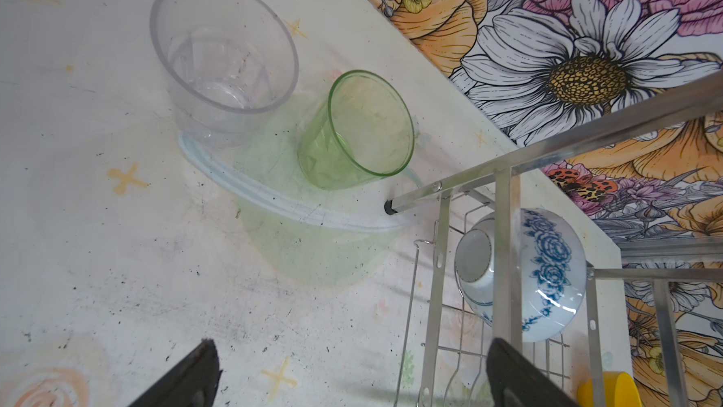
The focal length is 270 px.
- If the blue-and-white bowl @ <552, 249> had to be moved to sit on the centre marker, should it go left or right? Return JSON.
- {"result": "left"}
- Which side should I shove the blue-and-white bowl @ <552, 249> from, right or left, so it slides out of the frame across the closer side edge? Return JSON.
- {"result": "left"}
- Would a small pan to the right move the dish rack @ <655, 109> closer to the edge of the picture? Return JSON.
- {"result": "no"}
